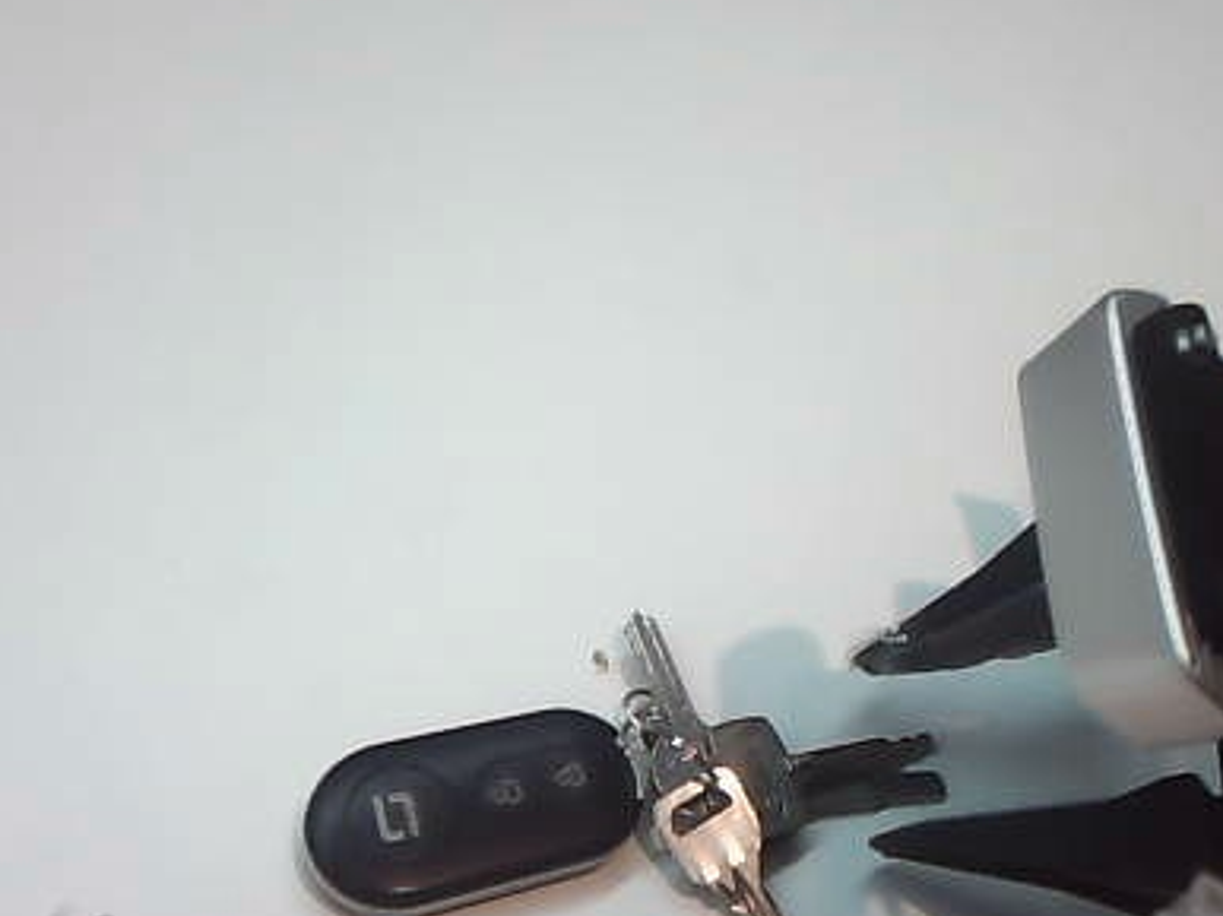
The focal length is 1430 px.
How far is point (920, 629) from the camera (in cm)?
32.1
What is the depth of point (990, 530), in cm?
40.1
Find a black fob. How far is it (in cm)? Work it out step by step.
Pixel: (426, 822)
Edges: (305, 856), (629, 767)
Apparent size = √((629 − 305)² + (856 − 767)²) = 336 px
True size ≈ 6.6 cm
Depth = focal length × true size / apparent size = 1430 × 6.6 / 336 = 28.1 cm
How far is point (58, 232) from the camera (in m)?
0.364
